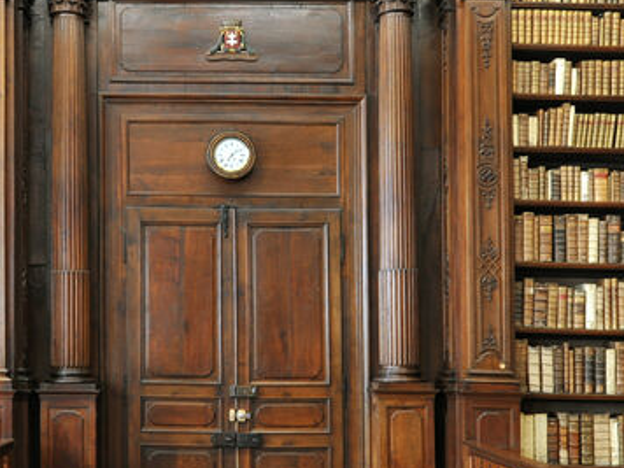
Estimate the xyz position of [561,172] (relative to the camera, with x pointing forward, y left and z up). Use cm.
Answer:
(659, -137, 34)

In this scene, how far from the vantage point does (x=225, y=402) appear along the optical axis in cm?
665

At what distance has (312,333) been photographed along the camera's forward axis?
6.74m

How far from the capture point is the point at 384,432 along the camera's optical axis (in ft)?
21.0

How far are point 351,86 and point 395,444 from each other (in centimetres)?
207

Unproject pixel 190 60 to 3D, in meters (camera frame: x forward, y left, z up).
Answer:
(6.76, 0.71, 1.02)

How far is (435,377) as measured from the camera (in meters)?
6.65

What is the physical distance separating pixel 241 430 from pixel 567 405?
185 cm

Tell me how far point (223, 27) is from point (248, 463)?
254cm

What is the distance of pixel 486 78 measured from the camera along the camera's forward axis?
254 inches

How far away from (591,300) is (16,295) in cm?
317

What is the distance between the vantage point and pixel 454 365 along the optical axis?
21.2 ft

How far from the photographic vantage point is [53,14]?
6476mm

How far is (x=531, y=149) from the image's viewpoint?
258 inches

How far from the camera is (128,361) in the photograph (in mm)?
6627

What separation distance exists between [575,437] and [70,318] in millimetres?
2859

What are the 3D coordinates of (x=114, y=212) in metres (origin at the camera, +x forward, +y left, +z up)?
(6.67, 1.15, 0.12)

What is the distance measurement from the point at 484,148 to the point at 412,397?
55.5 inches
